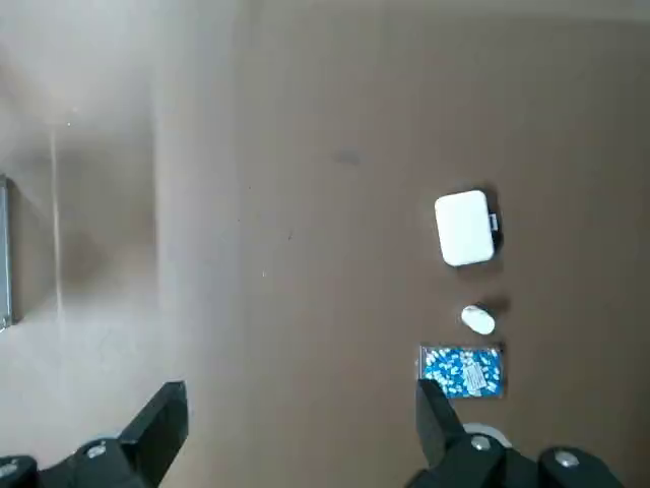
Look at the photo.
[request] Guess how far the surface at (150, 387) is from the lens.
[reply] I'd say 64 centimeters.
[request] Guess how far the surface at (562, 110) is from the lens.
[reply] I'd say 61 centimeters.
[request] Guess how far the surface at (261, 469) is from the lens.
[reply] I'd say 65 centimeters.
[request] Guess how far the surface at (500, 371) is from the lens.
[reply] I'd say 64 centimeters.
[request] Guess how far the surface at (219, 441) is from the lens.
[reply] I'd say 65 centimeters.
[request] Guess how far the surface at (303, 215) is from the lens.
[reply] I'd say 62 centimeters.
